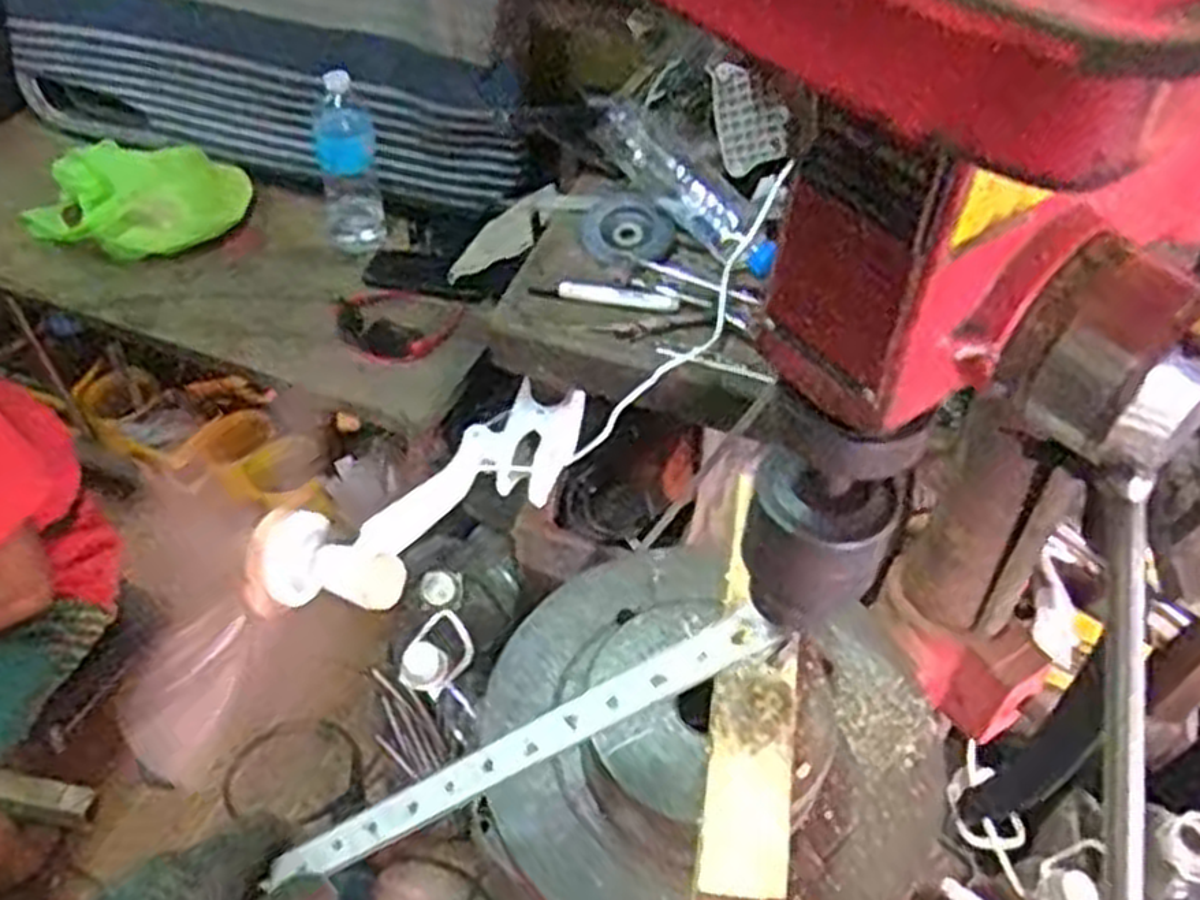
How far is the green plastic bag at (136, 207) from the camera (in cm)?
144.9
